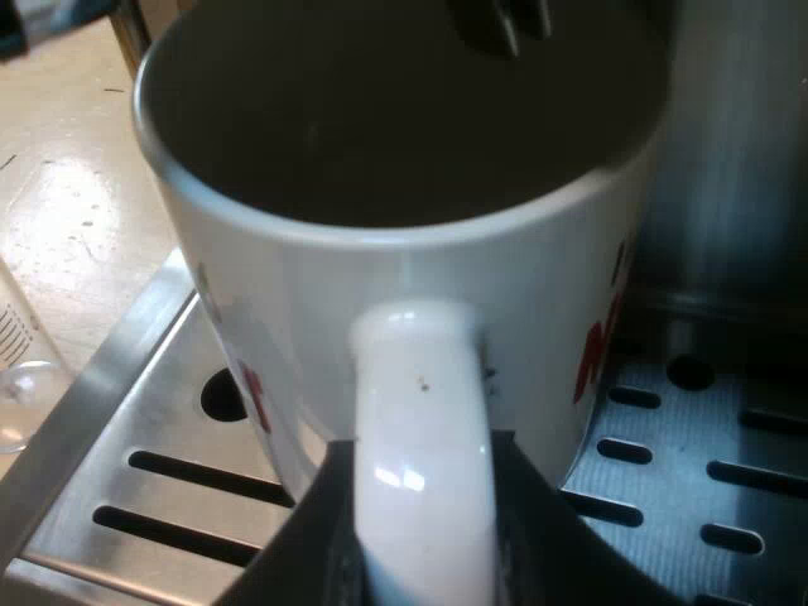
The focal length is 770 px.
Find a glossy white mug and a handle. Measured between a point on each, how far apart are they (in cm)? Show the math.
Glossy white mug: pixel (405, 341), depth ≈ 10.0 cm
Handle: pixel (424, 510), depth ≈ 8.5 cm
Difference in the image plane ≈ 1.8 cm
Depth difference = 10.0 - 8.5 = 1.5 cm
Total distance = √(difference in the image plane² + depth difference²) = √(1.8² + 1.5²) = 2.3 cm
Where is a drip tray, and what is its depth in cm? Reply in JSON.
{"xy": [688, 479], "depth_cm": 17.4}
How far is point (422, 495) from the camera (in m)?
0.086
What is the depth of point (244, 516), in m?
0.177
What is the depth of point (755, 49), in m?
0.146
